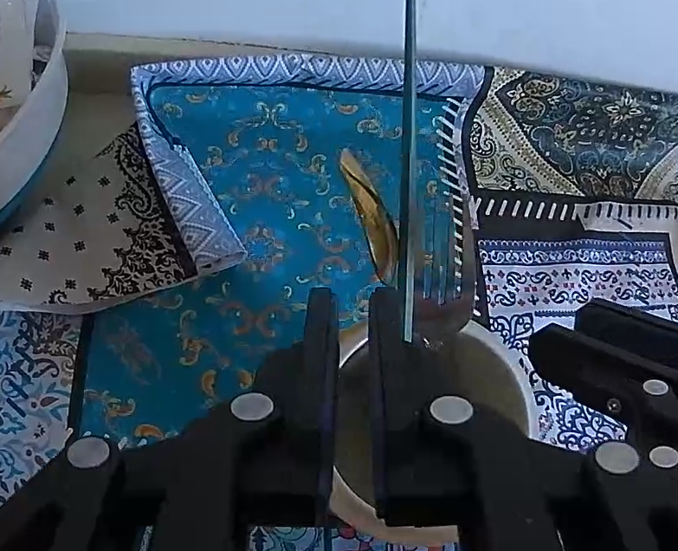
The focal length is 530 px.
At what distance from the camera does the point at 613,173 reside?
386mm

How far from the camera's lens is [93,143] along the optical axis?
1.012 feet

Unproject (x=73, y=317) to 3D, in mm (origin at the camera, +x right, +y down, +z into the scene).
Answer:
(-148, 29, 273)

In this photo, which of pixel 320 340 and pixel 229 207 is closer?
pixel 320 340

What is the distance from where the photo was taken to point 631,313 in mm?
152

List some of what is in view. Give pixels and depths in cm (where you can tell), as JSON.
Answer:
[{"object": "fork", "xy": [442, 289]}, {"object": "cup", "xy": [499, 367], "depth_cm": 20.4}, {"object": "spoon", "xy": [371, 211]}]

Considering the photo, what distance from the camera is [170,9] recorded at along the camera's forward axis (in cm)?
29.2

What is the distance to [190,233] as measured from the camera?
0.880 feet

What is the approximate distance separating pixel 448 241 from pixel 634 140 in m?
0.195

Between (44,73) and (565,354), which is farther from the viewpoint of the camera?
(44,73)

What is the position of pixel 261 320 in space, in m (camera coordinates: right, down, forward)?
(-0.043, 0.026, 0.293)

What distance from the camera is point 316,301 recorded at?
0.117 m

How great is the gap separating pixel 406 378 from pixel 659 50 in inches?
14.27

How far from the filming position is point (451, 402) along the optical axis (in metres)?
0.085

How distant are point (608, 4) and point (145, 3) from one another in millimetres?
303

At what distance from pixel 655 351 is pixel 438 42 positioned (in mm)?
256

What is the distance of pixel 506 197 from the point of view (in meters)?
0.356

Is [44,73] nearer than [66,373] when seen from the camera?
Yes
